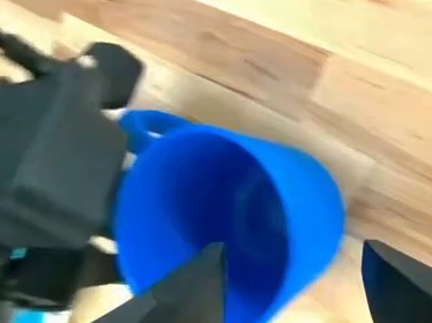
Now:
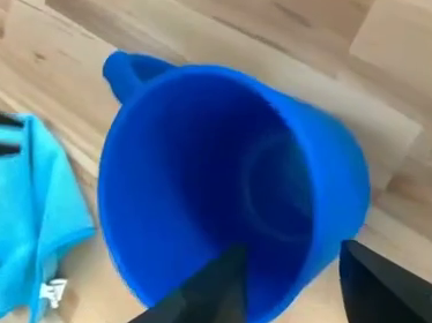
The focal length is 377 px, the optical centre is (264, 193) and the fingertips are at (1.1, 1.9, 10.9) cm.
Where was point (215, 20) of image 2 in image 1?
[200, 76]
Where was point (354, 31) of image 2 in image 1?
[313, 83]
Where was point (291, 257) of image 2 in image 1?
[272, 275]
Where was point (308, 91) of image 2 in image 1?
[279, 132]
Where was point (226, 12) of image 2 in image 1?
[209, 69]
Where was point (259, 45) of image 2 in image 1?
[236, 96]
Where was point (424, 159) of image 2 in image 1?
[377, 188]
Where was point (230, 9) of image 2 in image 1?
[212, 67]
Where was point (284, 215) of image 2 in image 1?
[266, 239]
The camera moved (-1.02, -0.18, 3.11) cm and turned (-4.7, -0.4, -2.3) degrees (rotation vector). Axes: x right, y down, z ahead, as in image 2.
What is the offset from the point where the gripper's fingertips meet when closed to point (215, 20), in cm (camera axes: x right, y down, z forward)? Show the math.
In image 1: (200, 76)
Lens distortion: small
With the camera's turn undone = (200, 76) rotated by (4.7, 0.4, 2.3) degrees = (206, 39)
Parallax in y = 39 - 20 = 19 px
Pixels from centre = 39 - 193 = -154 px
Depth = (focal length * move down - pixels from centre * move ahead) / parallax = (377 * (-0.18) - (-154) * 3.11) / 19 = (-67.86 - (-478.94)) / 19 = 411.08 / 19 = 21.6 cm
Right of the camera = (x - centre x) * depth / focal length = (215 - 264) * 21.6 / 377 = -2.8 cm
Down from the camera = (y - centre y) * depth / focal length = (20 - 193) * 21.6 / 377 = -9.9 cm
Offset = (right, down, depth) - fingertips = (-2.8, -9.9, 21.6) - (1.1, 1.9, 10.9) = (-3.9, -11.8, 10.7) cm
Between the fingers? no
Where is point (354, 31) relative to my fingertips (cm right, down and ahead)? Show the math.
In image 1: (313, 83)
Lens distortion: small
With the camera's turn undone = (313, 83) rotated by (4.7, 0.4, 2.3) degrees = (322, 51)
Parallax in x = 322 - 354 = -32 px
Pixels from centre = 322 - 264 = 58 px
Depth = (focal length * move right - pixels from centre * move ahead) / parallax = (377 * (-1.02) - 58 * 3.11) / (-32) = (-384.54 - 180.38) / (-32) = -564.92 / (-32) = 17.7 cm
Right of the camera = (x - centre x) * depth / focal length = (354 - 264) * 17.7 / 377 = 4.2 cm
Down from the camera = (y - centre y) * depth / focal length = (31 - 193) * 17.7 / 377 = -7.6 cm
Offset = (right, down, depth) - fingertips = (4.2, -7.6, 17.7) - (1.1, 1.9, 10.9) = (3.1, -9.5, 6.8) cm
Between the fingers? no
